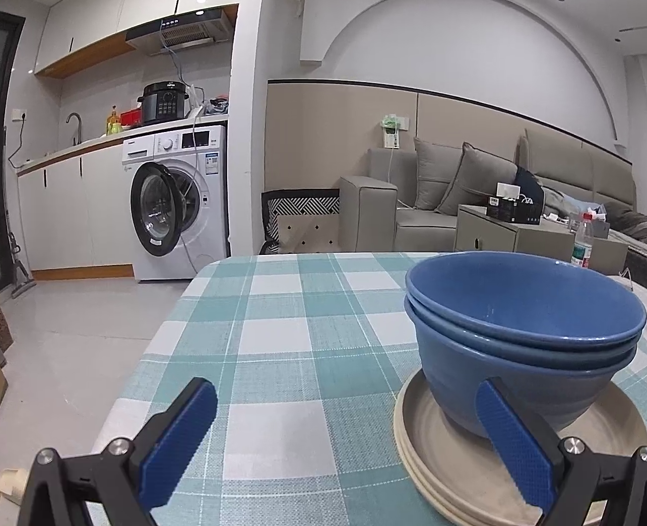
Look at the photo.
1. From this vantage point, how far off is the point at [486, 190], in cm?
~157.1 centimetres
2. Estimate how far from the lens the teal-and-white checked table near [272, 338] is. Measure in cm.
~32.9 centimetres
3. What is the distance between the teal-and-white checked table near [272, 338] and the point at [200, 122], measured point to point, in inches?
~59.4 inches
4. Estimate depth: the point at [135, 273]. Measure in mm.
~1594 millimetres
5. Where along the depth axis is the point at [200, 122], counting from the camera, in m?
~1.434 metres
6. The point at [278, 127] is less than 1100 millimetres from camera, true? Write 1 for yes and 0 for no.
0
